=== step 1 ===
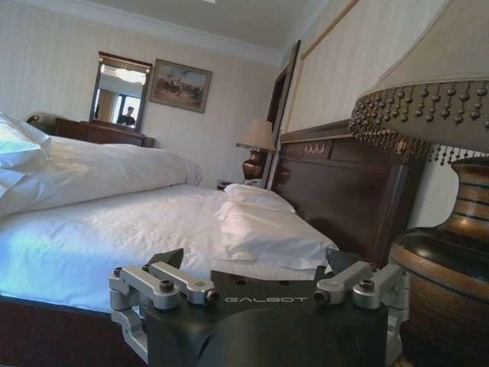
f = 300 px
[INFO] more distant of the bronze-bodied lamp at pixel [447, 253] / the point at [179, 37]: the point at [179, 37]
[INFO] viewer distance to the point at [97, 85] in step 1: 14 feet
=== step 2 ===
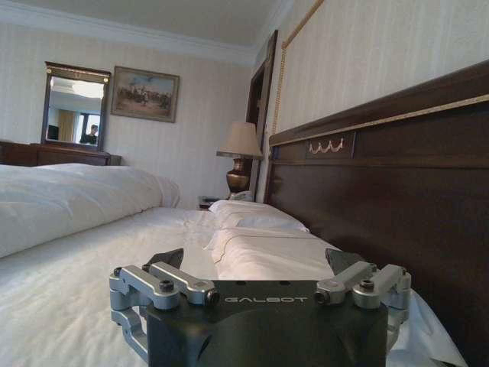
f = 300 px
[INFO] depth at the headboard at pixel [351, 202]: 4 feet
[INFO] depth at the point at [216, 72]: 13 feet
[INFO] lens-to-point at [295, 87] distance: 7 feet
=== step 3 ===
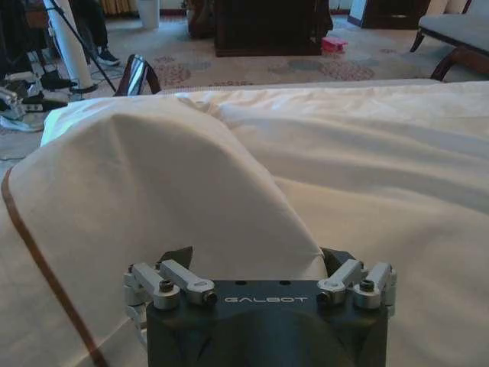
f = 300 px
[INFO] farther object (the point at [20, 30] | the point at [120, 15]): the point at [120, 15]
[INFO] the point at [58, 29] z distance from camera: 7 feet
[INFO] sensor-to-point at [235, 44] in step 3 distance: 11 feet
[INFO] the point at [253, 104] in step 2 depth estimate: 13 feet
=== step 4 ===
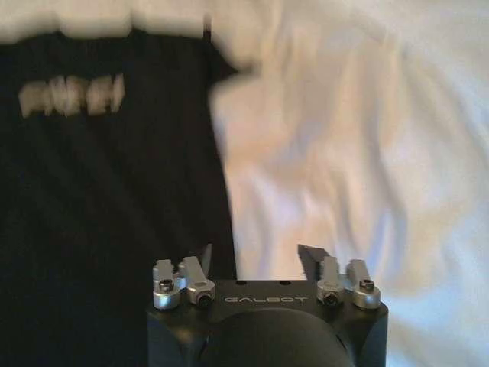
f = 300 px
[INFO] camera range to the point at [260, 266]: 1 foot
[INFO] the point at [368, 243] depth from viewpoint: 1 foot
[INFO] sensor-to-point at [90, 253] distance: 1 foot
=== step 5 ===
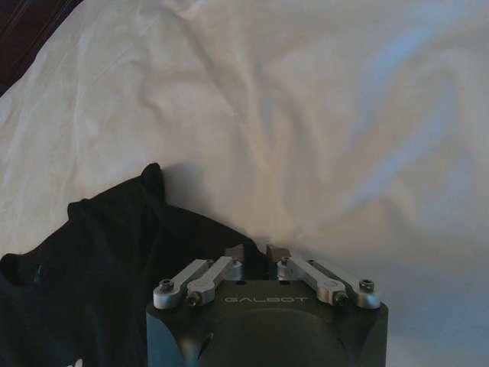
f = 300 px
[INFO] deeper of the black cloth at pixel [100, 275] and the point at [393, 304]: the black cloth at pixel [100, 275]
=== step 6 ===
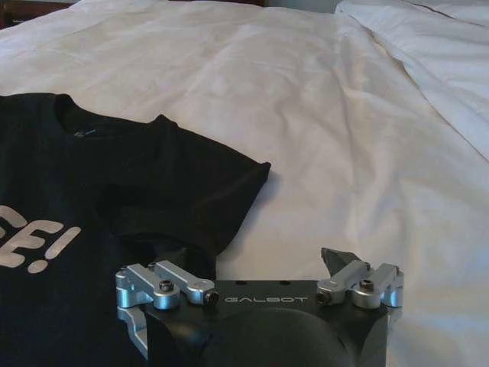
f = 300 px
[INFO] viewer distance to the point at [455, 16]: 2 feet
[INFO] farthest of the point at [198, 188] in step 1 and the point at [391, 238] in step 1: the point at [198, 188] in step 1
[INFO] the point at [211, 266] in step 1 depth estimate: 3 feet
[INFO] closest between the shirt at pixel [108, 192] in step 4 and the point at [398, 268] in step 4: the point at [398, 268] in step 4
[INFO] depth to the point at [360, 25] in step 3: 14 feet
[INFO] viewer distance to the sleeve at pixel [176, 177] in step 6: 1 foot
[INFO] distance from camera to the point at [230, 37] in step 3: 11 feet
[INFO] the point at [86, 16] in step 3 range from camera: 9 feet
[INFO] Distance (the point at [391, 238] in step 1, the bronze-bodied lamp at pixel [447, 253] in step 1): 2 feet
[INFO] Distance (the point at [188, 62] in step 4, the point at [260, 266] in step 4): 1 foot
